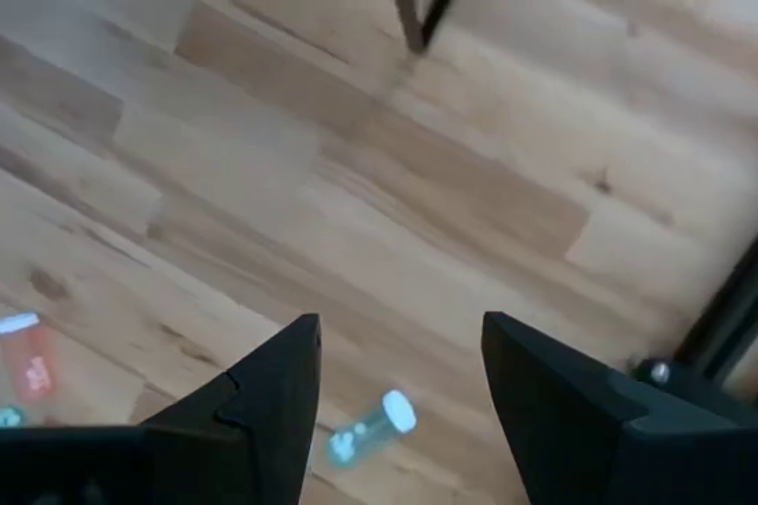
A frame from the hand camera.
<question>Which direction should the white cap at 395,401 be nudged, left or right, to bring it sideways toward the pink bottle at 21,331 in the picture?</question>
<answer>Left</answer>
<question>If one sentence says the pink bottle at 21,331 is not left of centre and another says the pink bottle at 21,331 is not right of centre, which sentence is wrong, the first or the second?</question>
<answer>The first</answer>
